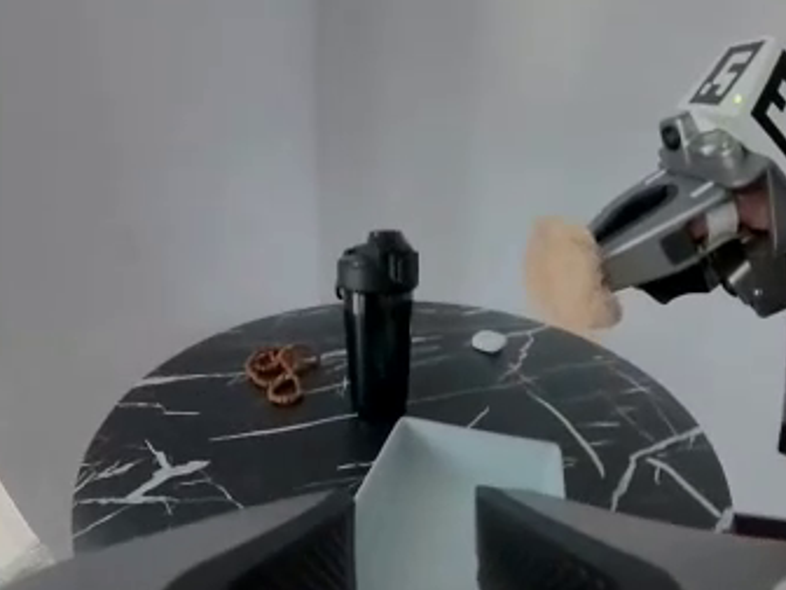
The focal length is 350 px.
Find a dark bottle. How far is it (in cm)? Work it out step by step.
Position in the image: (377, 324)
Edges: (345, 327), (410, 327)
Apparent size = 410 − 345 = 65 px
Actual size ≈ 7.0 cm
Depth = focal length × actual size ÷ apparent size = 350 × 7.0 ÷ 65 = 37.7 cm
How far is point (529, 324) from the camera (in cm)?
71.5
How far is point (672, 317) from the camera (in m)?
0.802
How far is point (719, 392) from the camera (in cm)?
79.6
